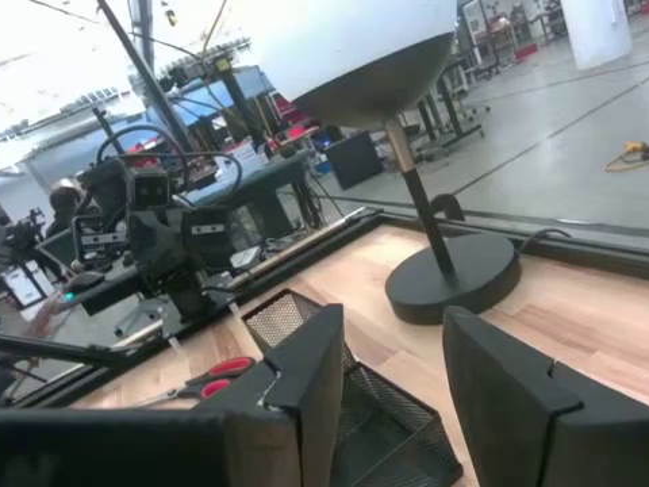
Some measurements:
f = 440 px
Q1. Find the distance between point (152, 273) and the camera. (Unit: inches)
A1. Its depth is about 27.5 inches.

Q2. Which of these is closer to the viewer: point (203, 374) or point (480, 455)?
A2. Closer: point (480, 455)

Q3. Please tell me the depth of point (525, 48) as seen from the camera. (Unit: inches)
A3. 188.5 inches, roughly.

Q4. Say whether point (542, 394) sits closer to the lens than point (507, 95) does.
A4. Yes

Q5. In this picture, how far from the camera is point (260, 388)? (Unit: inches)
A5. 2.6 inches or so.

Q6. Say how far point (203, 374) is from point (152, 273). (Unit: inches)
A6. approx 8.1 inches

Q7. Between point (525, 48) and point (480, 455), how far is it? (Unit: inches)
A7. Looks like 223.1 inches.

